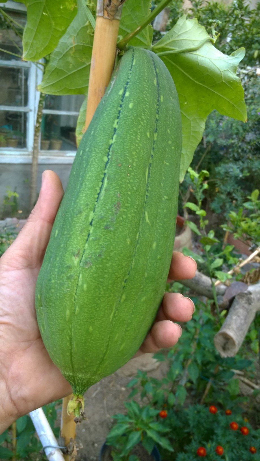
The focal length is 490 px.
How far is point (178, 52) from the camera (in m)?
0.652
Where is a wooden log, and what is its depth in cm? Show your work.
Location: (203, 285)
Edge pixels: (179, 280), (224, 291)
Apparent size = √((224 − 179)² + (291 − 280)²) = 46 px
Real size ≈ 8.6 cm
Depth = focal length × real size / apparent size = 490 × 8.6 / 46 = 91.6 cm
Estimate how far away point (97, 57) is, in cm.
58.3
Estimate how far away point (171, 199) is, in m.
0.614
